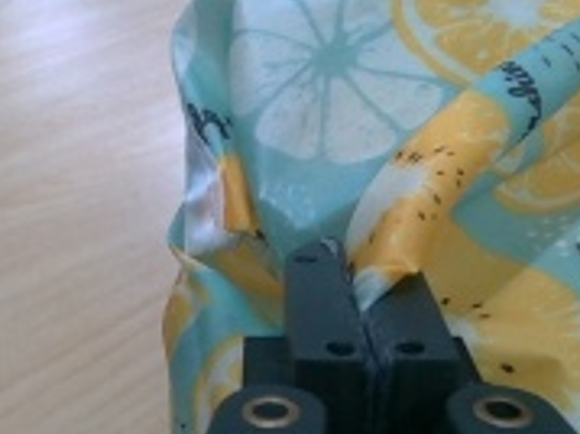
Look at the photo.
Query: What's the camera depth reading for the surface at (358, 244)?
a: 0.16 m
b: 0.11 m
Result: b: 0.11 m
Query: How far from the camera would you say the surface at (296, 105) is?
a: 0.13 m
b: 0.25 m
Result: a: 0.13 m
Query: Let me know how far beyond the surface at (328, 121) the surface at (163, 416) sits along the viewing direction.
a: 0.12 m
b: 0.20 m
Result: a: 0.12 m
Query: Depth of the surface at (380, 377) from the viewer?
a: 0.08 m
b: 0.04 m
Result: a: 0.08 m
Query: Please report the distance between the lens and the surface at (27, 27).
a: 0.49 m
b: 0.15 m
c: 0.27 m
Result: a: 0.49 m
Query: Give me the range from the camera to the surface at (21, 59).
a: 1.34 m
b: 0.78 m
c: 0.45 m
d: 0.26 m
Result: c: 0.45 m
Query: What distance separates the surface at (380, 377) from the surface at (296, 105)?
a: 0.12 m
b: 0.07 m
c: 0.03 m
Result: b: 0.07 m
